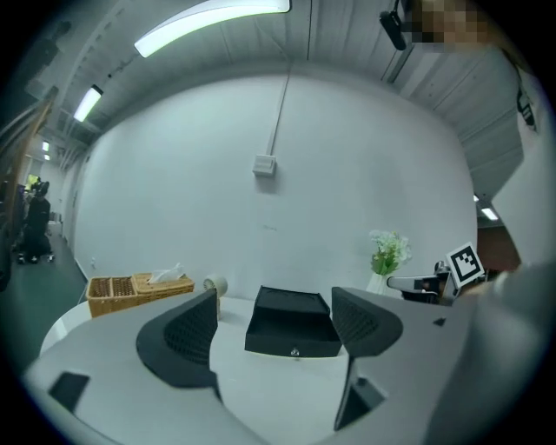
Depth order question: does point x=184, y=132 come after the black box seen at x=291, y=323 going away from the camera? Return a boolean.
True

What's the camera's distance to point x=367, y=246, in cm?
51.5 cm

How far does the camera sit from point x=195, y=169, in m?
0.609 m

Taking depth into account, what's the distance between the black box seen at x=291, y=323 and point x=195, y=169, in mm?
827 mm

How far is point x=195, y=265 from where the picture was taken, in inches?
21.7 in

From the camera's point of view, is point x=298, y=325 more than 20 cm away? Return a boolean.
True

